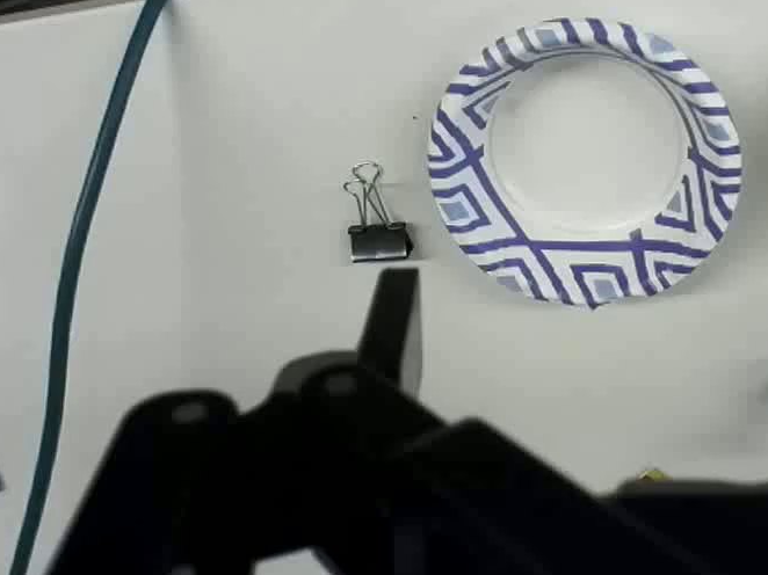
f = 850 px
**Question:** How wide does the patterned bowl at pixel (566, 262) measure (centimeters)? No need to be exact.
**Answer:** Around 15 cm across.

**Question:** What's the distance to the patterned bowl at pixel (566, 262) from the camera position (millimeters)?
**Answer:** 443 mm or so.

